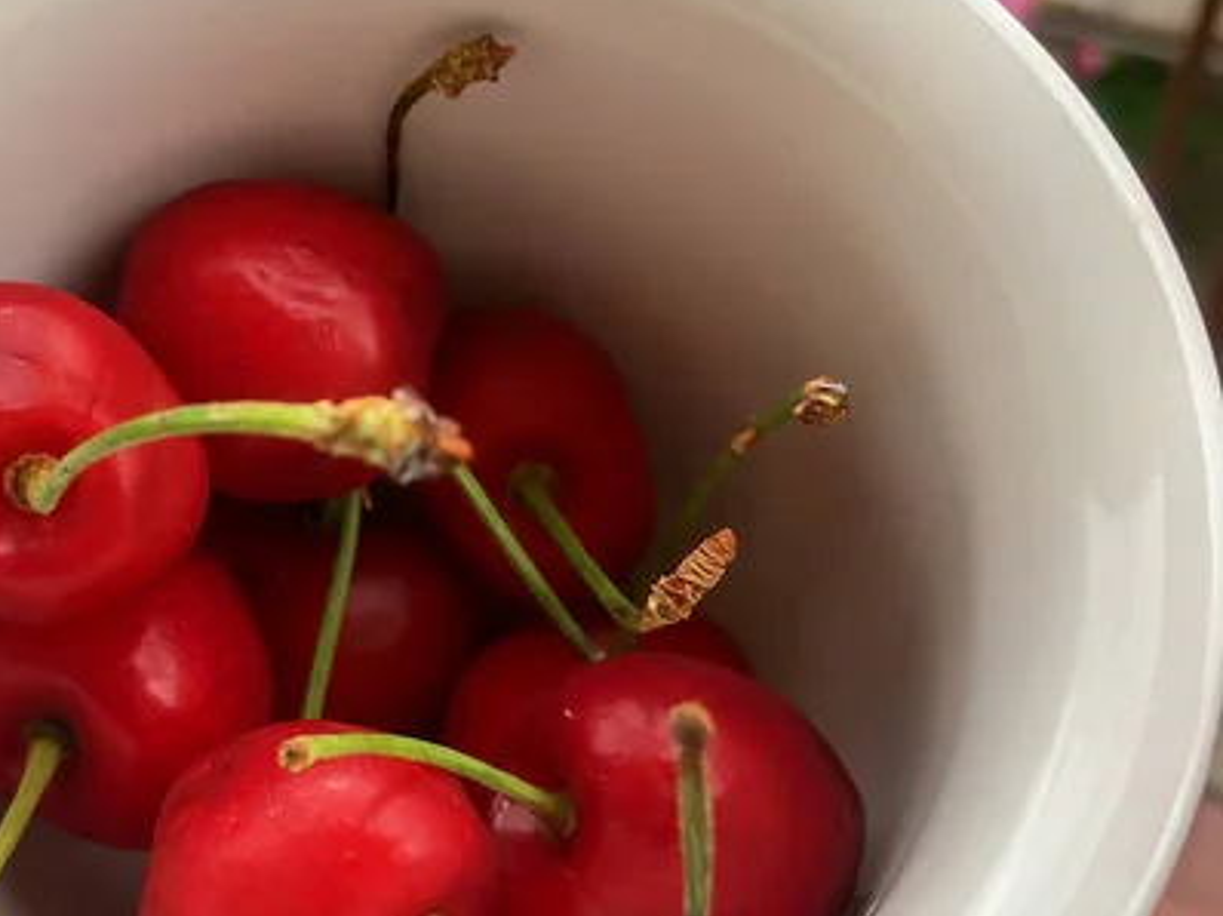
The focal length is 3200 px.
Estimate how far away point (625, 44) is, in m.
0.194
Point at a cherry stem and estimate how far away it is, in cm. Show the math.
Position in the image: (314, 425)
Edge pixels: (7, 468), (456, 425)
Apparent size = √((456 − 7)² + (468 − 425)²) = 451 px
Real size ≈ 2.3 cm
Distance from the camera = focal length × real size ÷ apparent size = 3200 × 2.3 ÷ 451 = 16.3 cm
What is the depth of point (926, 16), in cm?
18.2
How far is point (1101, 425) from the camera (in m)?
0.175
